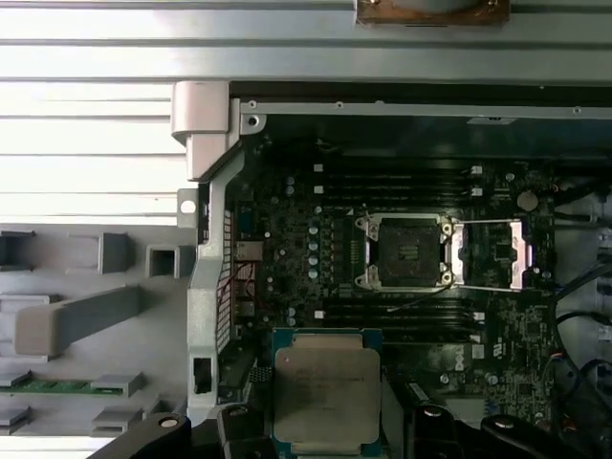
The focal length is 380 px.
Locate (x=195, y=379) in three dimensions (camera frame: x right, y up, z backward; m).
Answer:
(-0.061, -0.082, -0.213)

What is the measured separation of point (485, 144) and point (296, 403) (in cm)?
25.6

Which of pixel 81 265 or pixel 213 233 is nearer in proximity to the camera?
pixel 213 233

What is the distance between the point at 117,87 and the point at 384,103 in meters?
0.306

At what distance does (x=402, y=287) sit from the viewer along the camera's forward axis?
36.2cm

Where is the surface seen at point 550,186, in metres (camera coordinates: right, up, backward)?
(0.239, 0.045, -0.365)

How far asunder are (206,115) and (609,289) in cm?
41.0

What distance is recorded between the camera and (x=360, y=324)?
35.7cm

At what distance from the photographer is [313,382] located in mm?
151

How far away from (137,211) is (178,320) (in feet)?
0.388

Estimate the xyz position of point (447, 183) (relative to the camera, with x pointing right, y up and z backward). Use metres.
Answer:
(0.137, 0.048, -0.363)

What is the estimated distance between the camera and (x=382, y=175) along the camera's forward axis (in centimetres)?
36.4

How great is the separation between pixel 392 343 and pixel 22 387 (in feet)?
1.156

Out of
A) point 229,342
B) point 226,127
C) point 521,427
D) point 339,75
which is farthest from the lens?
point 339,75

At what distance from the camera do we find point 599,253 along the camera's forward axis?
377mm

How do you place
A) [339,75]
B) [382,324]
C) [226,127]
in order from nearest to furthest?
[226,127] → [382,324] → [339,75]

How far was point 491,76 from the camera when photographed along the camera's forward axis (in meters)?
0.391

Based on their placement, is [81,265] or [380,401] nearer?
[380,401]

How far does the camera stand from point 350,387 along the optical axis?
0.151 m

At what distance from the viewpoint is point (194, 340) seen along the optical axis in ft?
0.697

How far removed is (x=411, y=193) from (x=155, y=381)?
31.2cm

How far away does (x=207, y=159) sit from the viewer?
218 millimetres

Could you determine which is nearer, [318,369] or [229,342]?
[318,369]
